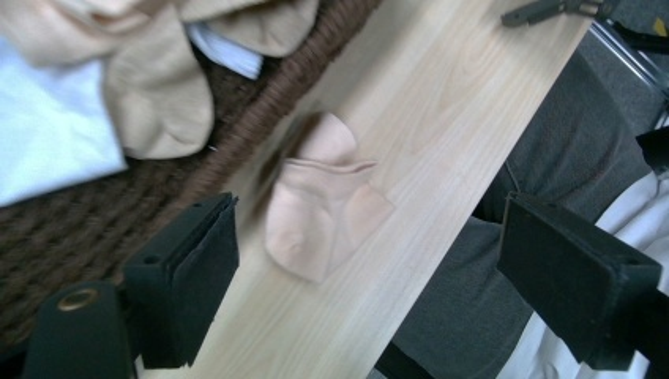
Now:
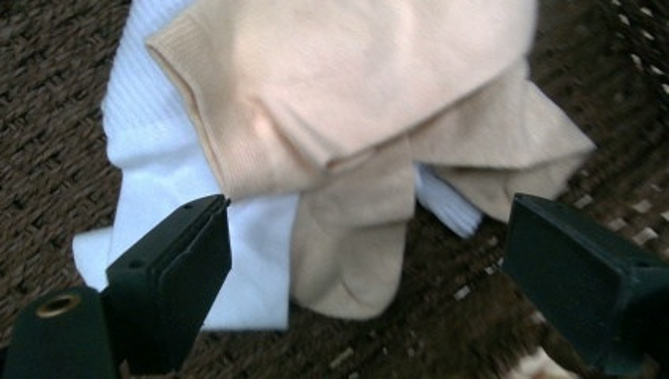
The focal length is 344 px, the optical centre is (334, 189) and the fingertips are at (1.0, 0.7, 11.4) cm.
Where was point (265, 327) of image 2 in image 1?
[107, 171]
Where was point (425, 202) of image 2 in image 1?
[214, 58]
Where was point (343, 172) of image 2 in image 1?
[123, 33]
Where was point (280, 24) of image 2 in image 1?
out of view
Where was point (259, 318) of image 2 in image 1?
[100, 163]
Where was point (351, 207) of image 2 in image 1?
[146, 64]
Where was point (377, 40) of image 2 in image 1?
out of view
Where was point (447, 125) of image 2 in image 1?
out of view
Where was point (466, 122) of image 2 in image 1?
out of view
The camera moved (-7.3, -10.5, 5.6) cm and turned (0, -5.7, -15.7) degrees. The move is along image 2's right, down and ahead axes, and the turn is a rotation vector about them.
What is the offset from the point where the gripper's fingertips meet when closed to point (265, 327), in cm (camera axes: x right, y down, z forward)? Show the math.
In image 1: (107, 171)
Lens distortion: small
Without the rotation = (107, 171) rotated by (0, 5.7, 15.7) degrees = (165, 119)
Disparity in y = 119 − 327 = -208 px
Pixels from centre = 119 − 189 = -70 px
Depth = (focal length × move down − pixels from centre × move ahead) ÷ disparity = (344 × (-10.5) − (-70) × 5.6) ÷ (-208) = (-3612 − (-392)) ÷ (-208) = -3220 ÷ (-208) = 15.5 cm
Right of the camera = (x − centre x) × depth ÷ focal length = (265 − 334) × 15.5 ÷ 344 = -3.1 cm
Down from the camera = (y − centre y) × depth ÷ focal length = (327 − 189) × 15.5 ÷ 344 = 6.2 cm
Offset = (right, down, depth) − fingertips = (-3.1, 6.2, 15.5) − (1.0, 0.7, 11.4) = (-4.1, 5.5, 4.1) cm
If I closed now, would that point be between the fingertips? no
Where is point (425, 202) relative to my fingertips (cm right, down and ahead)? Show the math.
In image 1: (214, 58)
Lens distortion: small
Without the rotation = (214, 58) rotated by (0, 5.7, 15.7) degrees = (289, 39)
Disparity in y = 39 − 202 = -163 px
Pixels from centre = 39 − 189 = -150 px
Depth = (focal length × move down − pixels from centre × move ahead) ÷ disparity = (344 × (-10.5) − (-150) × 5.6) ÷ (-163) = (-3612 − (-840)) ÷ (-163) = -2772 ÷ (-163) = 17.0 cm
Right of the camera = (x − centre x) × depth ÷ focal length = (425 − 334) × 17.0 ÷ 344 = 4.5 cm
Down from the camera = (y − centre y) × depth ÷ focal length = (202 − 189) × 17.0 ÷ 344 = 0.6 cm
Offset = (right, down, depth) − fingertips = (4.5, 0.6, 17.0) − (1.0, 0.7, 11.4) = (3.5, -0.1, 5.6) cm
If I closed now, would that point be between the fingertips? no
